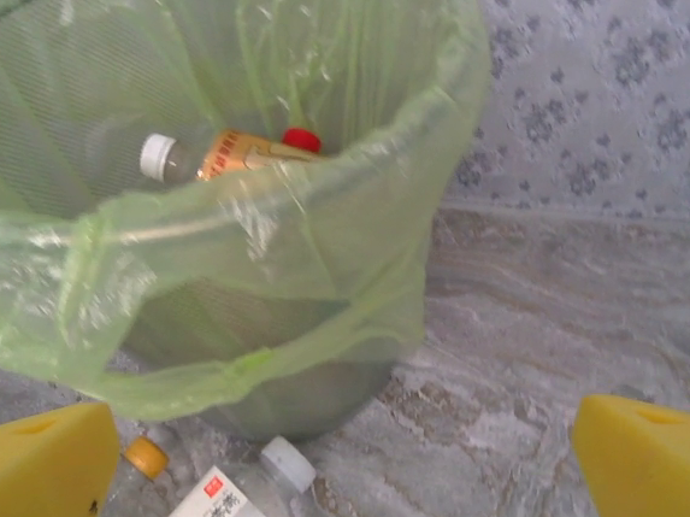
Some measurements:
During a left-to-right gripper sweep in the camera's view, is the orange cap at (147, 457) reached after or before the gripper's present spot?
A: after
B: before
B
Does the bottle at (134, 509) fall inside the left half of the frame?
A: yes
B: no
A
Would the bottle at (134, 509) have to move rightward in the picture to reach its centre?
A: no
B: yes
B
